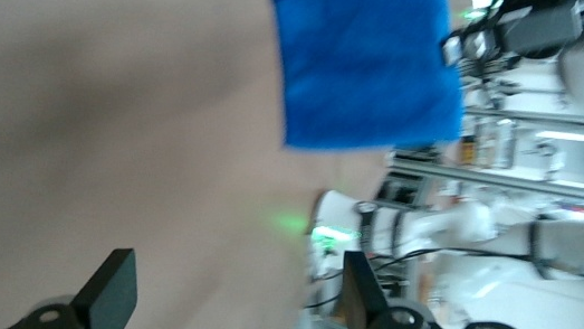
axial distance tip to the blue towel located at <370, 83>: 0.219 m
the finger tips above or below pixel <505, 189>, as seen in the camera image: below
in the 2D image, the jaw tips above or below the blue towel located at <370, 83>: below
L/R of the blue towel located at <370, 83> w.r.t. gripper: right
